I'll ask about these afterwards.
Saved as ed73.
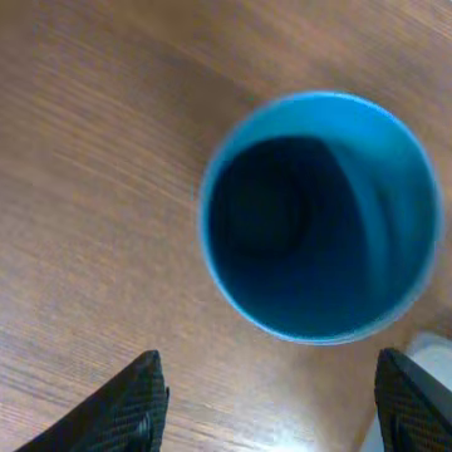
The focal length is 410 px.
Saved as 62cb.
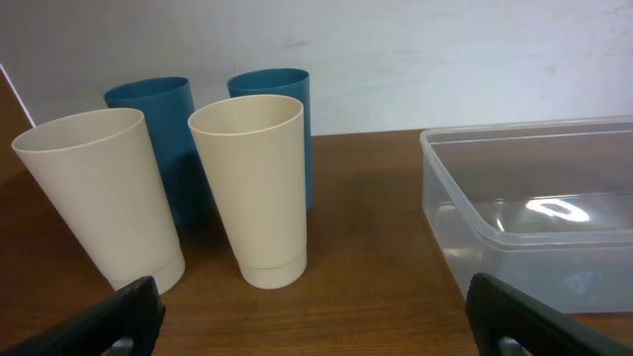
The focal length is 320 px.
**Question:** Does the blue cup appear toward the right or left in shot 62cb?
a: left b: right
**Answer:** a

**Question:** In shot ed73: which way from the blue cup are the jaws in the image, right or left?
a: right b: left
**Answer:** b

